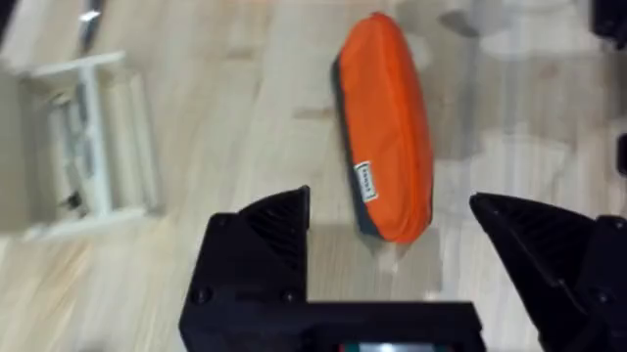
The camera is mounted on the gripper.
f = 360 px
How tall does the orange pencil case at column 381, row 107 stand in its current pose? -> 3.9 in.
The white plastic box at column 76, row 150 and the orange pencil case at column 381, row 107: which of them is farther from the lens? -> The white plastic box.
